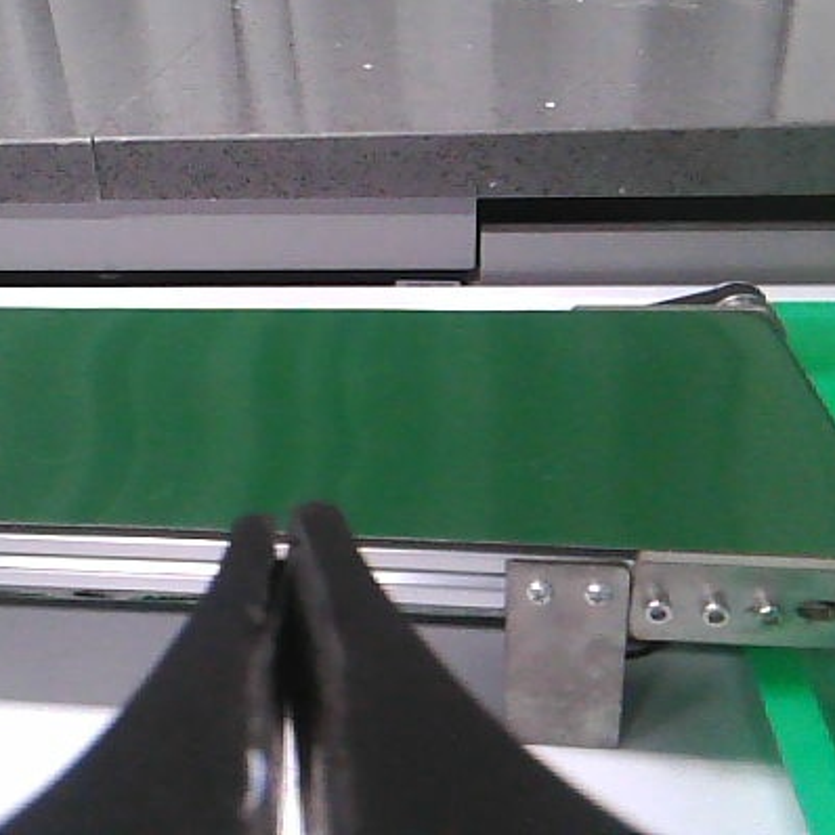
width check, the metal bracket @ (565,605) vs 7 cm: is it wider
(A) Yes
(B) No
(B)
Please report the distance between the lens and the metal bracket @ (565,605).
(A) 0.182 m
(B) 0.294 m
(B)
